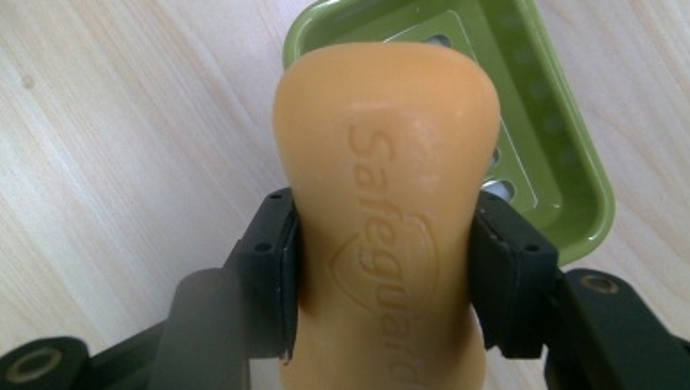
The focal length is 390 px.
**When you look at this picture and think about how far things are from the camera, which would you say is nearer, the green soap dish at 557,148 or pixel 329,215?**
pixel 329,215

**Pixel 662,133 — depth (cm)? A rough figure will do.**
18

